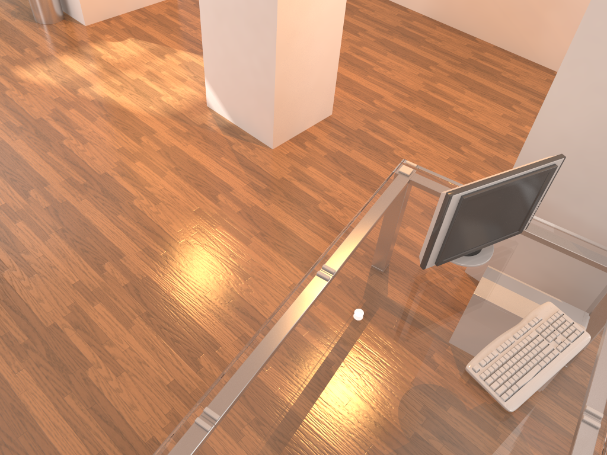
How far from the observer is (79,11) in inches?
181

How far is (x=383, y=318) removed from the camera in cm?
184

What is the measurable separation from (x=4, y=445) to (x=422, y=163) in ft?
9.42

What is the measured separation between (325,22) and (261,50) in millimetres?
461

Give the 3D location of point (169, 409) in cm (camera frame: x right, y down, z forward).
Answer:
(-59, 81, 233)

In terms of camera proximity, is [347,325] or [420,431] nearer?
[420,431]

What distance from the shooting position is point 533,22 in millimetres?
4598

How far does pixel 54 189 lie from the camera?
10.6 feet

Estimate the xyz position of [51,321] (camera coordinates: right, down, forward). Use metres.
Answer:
(-1.24, 0.47, 2.59)

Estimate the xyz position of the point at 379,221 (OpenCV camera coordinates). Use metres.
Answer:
(0.31, -0.03, 2.17)

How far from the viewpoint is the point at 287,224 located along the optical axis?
124 inches

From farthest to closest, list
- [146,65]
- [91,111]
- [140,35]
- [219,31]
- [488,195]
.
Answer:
[140,35]
[146,65]
[91,111]
[219,31]
[488,195]

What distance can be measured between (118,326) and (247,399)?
124cm

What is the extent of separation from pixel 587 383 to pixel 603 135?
964 mm

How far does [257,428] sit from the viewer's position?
1540mm

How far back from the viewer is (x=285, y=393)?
1.62 m

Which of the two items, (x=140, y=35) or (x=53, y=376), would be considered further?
(x=140, y=35)

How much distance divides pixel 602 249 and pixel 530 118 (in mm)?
2274

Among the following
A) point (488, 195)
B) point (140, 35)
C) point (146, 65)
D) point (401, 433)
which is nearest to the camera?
point (401, 433)

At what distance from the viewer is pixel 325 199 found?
3.33m

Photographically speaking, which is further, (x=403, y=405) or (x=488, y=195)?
(x=488, y=195)

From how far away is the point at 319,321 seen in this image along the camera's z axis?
5.94 ft

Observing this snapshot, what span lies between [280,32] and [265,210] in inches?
41.2
